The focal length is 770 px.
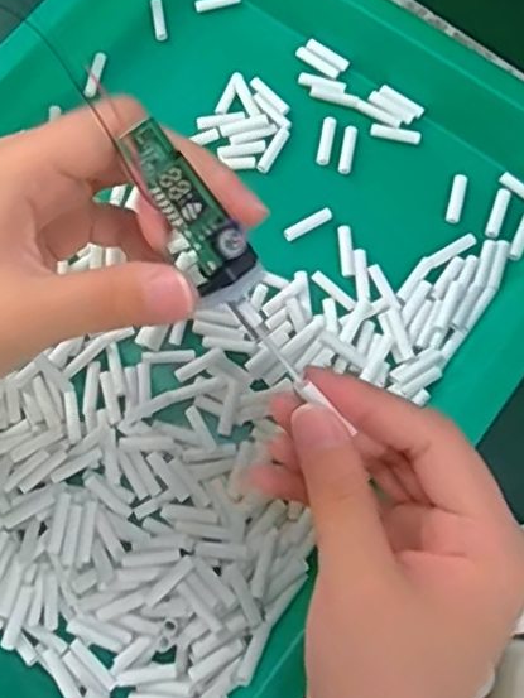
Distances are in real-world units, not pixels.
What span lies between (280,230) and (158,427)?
0.333 ft

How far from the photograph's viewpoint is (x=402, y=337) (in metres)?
0.332

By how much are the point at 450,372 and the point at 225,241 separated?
0.159 meters

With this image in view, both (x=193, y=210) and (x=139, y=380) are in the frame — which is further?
(x=139, y=380)

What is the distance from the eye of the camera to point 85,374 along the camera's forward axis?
325 millimetres

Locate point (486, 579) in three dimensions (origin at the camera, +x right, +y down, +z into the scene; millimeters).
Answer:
(60, 61, 223)

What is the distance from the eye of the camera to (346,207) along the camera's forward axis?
34.5 centimetres

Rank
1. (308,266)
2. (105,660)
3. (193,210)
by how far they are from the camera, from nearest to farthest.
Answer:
(193,210) → (105,660) → (308,266)

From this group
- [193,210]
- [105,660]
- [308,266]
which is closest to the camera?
[193,210]

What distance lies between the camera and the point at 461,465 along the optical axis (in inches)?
8.96

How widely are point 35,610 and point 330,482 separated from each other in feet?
0.465

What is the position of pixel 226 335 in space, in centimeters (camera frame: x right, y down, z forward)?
(-1.6, -0.7, 32.9)

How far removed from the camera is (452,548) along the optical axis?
0.736 ft

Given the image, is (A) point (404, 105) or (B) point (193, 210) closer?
(B) point (193, 210)

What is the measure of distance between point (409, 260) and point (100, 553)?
0.584ft

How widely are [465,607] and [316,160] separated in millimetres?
203

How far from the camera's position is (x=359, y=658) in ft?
0.727

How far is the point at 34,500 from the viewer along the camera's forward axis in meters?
0.307

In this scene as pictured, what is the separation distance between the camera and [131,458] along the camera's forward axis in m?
0.316

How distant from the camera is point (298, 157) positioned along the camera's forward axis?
35.0 cm

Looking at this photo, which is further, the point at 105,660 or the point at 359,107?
the point at 359,107

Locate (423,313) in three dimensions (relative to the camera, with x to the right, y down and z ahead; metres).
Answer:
(0.068, -0.016, 0.335)

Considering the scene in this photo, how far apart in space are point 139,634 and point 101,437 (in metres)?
0.075
